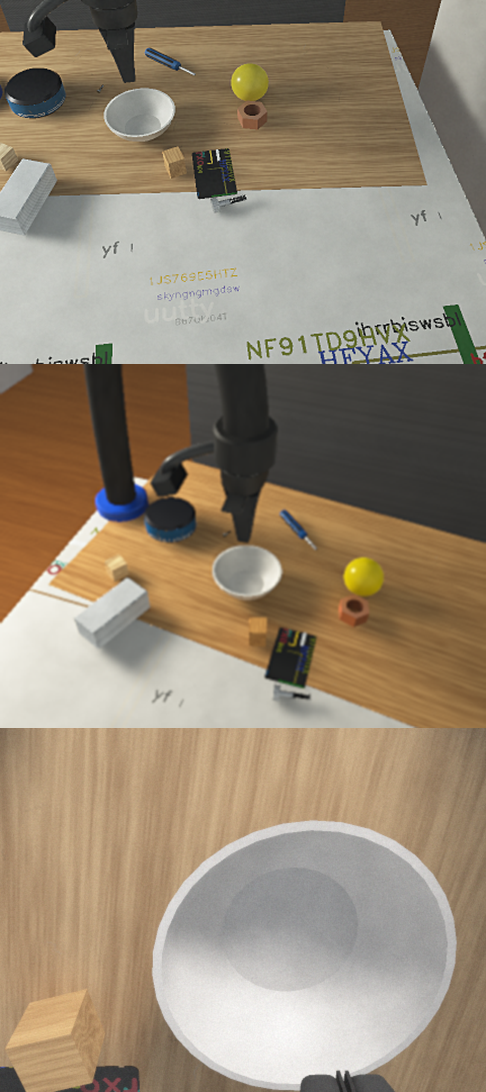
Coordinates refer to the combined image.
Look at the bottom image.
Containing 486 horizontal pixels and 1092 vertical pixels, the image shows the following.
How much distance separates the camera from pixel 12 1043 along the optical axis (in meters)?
0.19

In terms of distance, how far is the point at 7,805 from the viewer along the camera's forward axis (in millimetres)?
184

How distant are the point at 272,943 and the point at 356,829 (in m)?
0.06

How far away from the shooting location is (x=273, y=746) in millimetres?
184

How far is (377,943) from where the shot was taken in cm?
20.7

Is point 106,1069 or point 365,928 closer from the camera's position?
point 365,928

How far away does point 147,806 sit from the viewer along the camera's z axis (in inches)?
7.41

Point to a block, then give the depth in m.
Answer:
[56, 1043], 0.187 m

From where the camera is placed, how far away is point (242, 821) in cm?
19.3

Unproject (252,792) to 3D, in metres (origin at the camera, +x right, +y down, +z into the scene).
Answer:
(0.003, -0.042, 0.189)

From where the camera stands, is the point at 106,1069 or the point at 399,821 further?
the point at 106,1069

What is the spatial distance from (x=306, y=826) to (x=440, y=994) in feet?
0.26

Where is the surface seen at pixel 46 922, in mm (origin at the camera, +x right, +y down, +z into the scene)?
(-76, 5, 202)

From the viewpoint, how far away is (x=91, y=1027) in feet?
0.69

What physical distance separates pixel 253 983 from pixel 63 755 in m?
0.11

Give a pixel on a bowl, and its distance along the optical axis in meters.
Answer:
(304, 953), 0.212 meters

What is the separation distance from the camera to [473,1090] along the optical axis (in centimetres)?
25.1

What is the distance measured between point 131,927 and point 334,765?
0.318 feet

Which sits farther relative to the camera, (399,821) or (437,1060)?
(437,1060)
